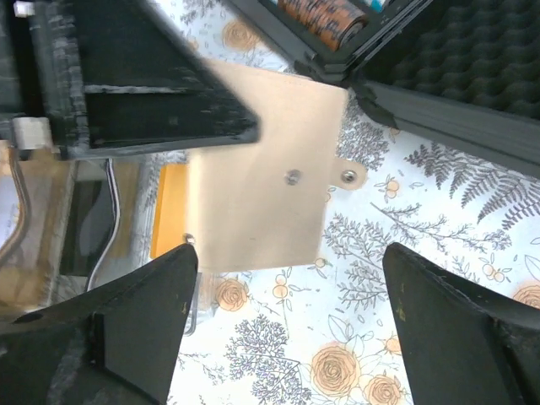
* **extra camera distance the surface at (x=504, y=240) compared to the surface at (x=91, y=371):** 22.1 cm
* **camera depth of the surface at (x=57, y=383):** 6.5 cm
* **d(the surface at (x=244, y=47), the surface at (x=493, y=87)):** 23.4 cm
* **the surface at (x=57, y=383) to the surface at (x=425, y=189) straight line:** 30.8 cm
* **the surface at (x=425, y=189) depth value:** 31.5 cm
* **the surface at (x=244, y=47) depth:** 36.7 cm
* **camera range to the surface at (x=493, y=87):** 22.7 cm
